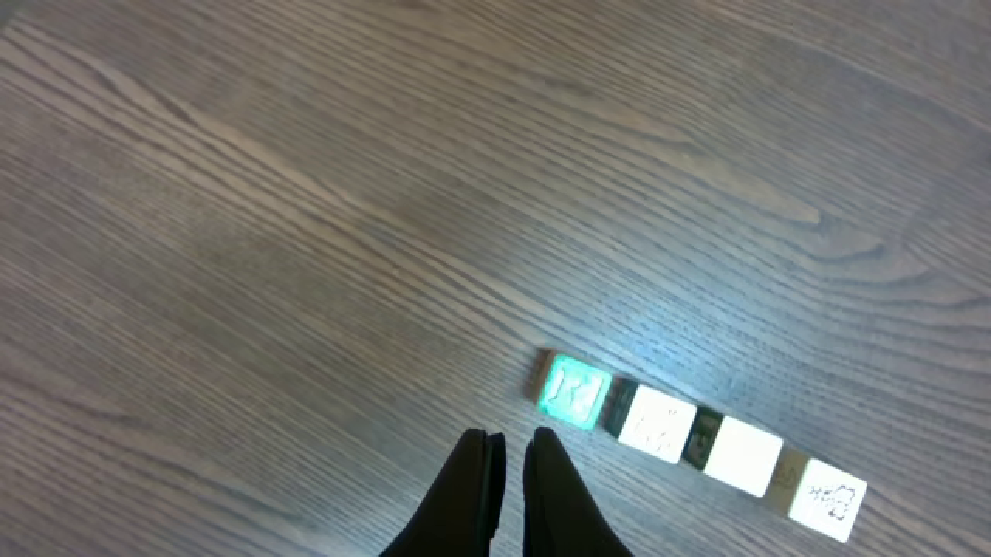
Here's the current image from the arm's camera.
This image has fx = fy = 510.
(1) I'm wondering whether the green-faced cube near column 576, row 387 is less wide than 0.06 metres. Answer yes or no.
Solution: Yes
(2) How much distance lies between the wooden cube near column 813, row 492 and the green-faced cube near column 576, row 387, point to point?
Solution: 0.124 metres
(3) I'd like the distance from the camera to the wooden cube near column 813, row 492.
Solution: 0.238 metres
